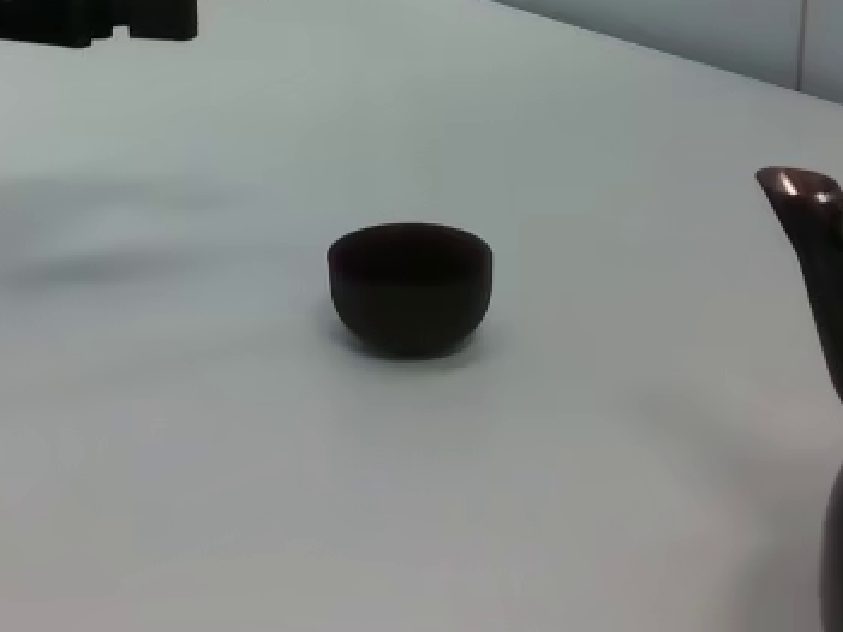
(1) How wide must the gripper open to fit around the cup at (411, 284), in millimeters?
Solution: around 48 mm
